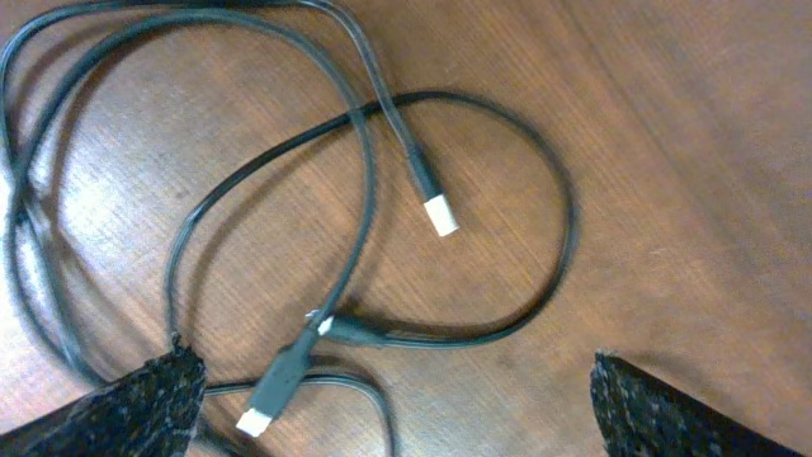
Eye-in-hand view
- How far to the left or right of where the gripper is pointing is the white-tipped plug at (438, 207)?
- 12 millimetres to the right
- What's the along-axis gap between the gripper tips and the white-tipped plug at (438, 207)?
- 65 millimetres
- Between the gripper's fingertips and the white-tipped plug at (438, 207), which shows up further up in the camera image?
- the white-tipped plug at (438, 207)
